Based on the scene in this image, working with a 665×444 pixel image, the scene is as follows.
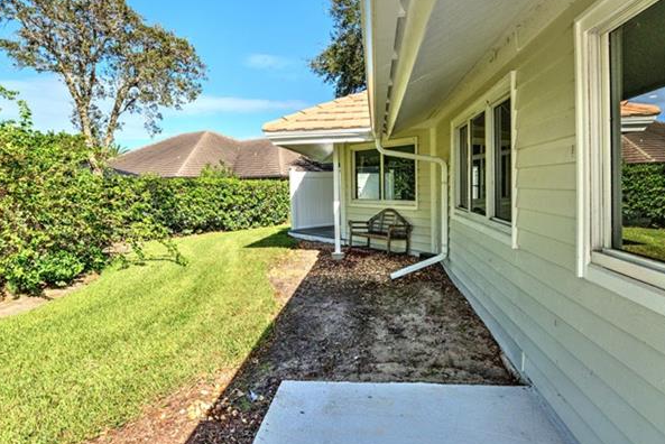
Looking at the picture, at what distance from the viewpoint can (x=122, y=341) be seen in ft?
13.1

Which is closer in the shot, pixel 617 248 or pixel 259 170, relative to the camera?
pixel 617 248

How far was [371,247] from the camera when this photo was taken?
8.68 metres

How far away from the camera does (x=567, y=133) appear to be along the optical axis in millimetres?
2299

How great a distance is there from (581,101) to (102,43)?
21682 mm

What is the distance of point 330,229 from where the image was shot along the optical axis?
12.0 meters

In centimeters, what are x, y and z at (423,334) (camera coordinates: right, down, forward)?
(87, 106, 399)

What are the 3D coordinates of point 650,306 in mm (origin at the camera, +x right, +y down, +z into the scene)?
(1254, 324, 1648)

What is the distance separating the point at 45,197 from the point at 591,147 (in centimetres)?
668

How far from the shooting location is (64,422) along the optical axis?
106 inches

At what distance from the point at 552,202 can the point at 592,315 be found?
0.75 m

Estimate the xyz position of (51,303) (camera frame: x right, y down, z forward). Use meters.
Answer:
(-3.81, 1.06, 5.39)

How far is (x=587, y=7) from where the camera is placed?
6.71ft

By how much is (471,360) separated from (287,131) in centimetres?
509

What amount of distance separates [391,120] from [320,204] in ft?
25.1

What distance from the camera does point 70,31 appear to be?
17.4 m

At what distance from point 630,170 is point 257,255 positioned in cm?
727

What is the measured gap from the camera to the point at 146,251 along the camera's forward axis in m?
8.71

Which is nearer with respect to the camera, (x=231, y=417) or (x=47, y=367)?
(x=231, y=417)

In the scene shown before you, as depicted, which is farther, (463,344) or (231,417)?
(463,344)

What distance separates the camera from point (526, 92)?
2.92 m

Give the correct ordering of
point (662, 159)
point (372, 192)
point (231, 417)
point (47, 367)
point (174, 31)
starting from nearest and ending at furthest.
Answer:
point (662, 159), point (231, 417), point (47, 367), point (372, 192), point (174, 31)

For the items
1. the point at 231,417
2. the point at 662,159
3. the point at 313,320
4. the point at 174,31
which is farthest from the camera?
the point at 174,31
